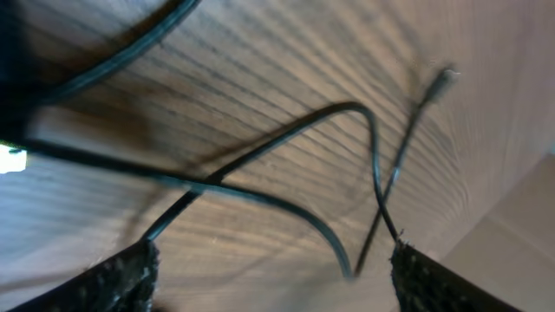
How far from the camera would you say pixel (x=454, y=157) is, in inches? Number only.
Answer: 12.4
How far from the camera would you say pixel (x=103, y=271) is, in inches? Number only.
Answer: 2.7
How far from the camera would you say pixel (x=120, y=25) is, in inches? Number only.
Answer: 3.2
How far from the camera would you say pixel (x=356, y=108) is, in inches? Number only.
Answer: 6.5
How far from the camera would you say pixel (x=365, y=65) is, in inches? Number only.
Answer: 5.9
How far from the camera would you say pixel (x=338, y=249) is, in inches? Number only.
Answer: 11.1
